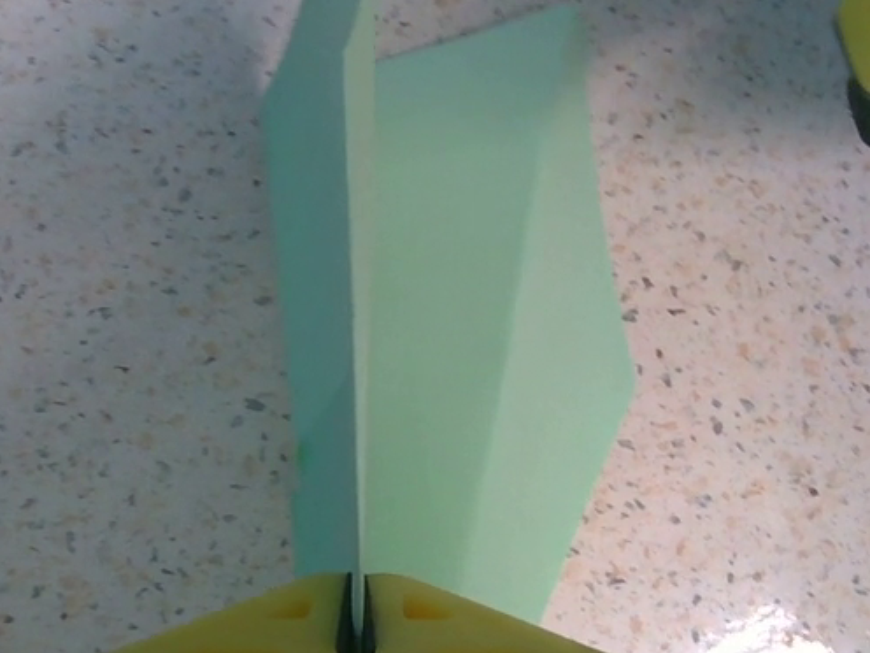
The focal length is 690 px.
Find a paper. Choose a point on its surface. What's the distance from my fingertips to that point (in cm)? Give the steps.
Where the fingertips would meet: pixel (356, 608), depth ~ 9.3 cm
Paper: pixel (449, 297), depth ~ 17.5 cm
Forward = object depth - fingertip depth = 17.5 - 9.3 = 8.2 cm
Right of the fingertips ~ 2.5 cm
Down from the fingertips ~ -4.9 cm
Distance = sqrt(forward**2 + right**2 + down**2) = sqrt(8.2**2 + 2.5**2 + (-4.9)**2) = 9.9 cm
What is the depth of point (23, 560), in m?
0.16
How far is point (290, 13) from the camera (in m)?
0.19
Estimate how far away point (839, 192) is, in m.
0.18
